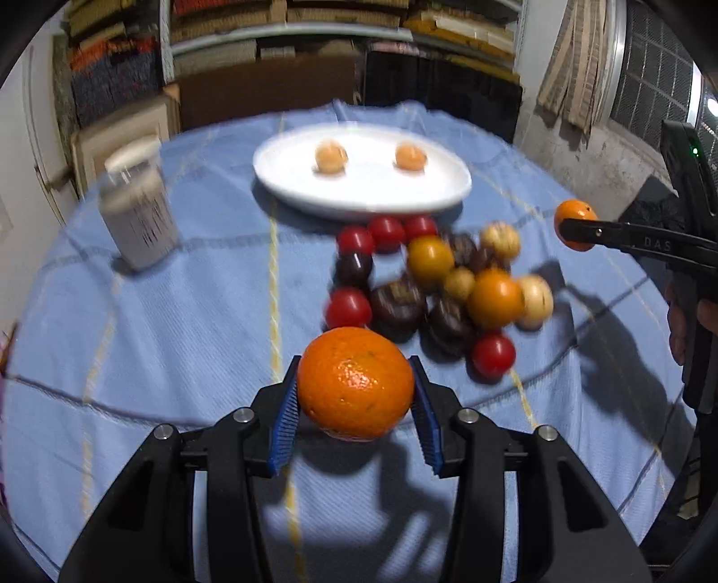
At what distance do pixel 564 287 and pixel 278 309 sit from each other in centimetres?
27.3

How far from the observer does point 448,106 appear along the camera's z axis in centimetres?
191.8

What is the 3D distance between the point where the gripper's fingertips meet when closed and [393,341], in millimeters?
56

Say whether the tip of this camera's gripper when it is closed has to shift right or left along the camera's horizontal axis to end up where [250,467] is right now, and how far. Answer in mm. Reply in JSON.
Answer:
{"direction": "left", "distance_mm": 27}

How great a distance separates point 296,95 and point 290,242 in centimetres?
117.7

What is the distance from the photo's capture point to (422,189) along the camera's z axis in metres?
0.304

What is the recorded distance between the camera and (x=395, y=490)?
119 millimetres

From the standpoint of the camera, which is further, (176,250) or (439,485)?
(176,250)

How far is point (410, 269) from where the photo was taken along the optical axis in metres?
0.196

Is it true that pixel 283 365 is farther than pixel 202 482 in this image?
Yes

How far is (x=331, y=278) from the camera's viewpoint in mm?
210

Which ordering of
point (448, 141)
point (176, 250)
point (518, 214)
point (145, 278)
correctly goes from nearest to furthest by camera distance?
point (145, 278)
point (176, 250)
point (518, 214)
point (448, 141)

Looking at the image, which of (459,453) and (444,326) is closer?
(459,453)

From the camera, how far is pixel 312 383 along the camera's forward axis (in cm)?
9.0

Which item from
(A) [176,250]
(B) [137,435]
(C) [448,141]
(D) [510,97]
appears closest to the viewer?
(B) [137,435]

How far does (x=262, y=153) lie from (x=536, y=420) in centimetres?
37.7

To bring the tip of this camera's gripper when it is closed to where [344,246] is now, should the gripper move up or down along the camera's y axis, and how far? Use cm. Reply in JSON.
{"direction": "up", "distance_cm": 7.1}

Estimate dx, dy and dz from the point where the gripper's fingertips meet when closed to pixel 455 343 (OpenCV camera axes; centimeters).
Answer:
(6.2, -0.6, 2.9)

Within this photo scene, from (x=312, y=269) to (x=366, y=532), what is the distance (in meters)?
0.186

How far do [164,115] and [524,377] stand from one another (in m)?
1.433

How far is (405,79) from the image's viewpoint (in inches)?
90.64

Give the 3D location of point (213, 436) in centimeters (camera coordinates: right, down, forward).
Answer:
(-4.0, 3.9, 6.3)

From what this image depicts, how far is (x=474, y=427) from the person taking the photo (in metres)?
0.067

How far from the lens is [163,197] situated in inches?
7.34

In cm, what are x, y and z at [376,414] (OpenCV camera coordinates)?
(0.7, 3.9, 8.6)

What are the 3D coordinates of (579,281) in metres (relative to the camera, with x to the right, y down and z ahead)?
(0.254, -0.016, 0.235)

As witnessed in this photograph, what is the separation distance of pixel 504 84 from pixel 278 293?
1830 mm
